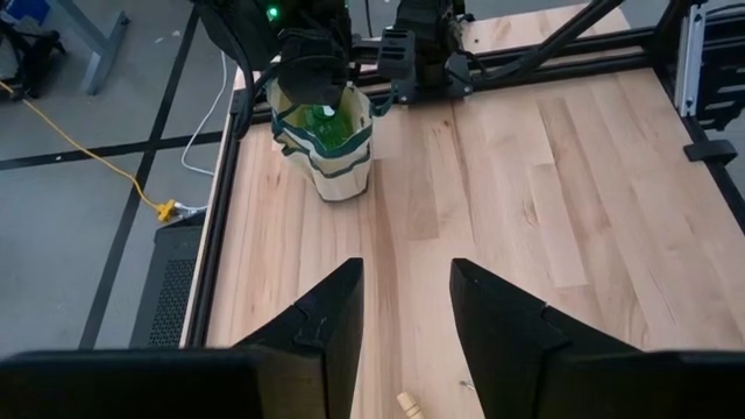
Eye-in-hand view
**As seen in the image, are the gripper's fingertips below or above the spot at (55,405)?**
above

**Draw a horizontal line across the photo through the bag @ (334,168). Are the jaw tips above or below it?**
below

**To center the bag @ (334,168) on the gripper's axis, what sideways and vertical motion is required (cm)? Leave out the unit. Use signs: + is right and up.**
(-6.5, -5.8)

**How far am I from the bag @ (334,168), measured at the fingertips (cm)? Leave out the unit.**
39.8

